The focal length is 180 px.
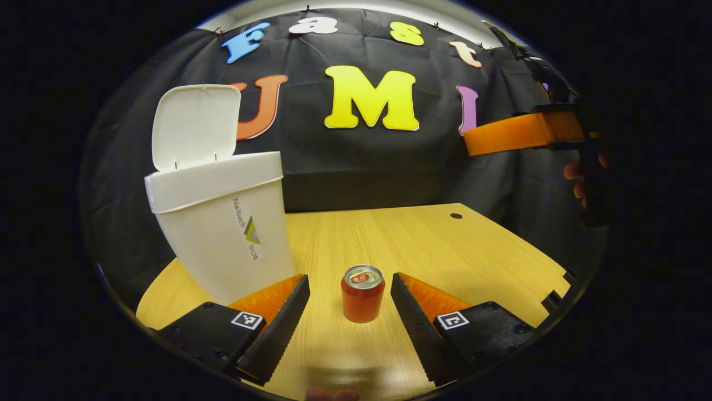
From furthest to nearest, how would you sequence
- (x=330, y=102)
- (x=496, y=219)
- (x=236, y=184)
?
(x=496, y=219), (x=330, y=102), (x=236, y=184)

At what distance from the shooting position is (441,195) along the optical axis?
0.692 meters

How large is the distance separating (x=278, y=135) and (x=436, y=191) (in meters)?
0.647

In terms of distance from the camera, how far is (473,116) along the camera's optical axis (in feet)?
1.849

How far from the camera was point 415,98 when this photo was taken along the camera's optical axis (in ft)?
1.759

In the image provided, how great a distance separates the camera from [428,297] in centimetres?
9.9

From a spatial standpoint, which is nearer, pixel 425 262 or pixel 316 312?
pixel 316 312

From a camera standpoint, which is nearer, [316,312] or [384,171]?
[316,312]

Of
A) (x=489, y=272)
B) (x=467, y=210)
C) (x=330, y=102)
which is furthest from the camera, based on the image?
(x=467, y=210)

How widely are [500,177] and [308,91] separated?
96.3 centimetres

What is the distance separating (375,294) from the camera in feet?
0.661

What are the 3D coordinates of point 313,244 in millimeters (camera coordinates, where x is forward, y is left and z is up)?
(464, 116, -121)

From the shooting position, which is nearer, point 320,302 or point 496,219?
point 320,302

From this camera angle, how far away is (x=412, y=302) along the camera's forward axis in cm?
9.5

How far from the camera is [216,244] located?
0.167 metres

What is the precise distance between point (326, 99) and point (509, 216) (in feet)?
3.506

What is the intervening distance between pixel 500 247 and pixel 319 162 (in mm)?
680

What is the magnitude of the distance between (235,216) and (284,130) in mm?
454

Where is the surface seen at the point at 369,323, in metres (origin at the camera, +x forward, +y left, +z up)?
(0.236, -0.022, -0.223)

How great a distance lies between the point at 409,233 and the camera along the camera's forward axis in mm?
519

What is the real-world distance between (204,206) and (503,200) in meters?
1.112

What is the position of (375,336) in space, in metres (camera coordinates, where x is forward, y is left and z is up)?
(0.207, -0.031, -0.233)

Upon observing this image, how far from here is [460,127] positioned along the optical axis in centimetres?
57.9
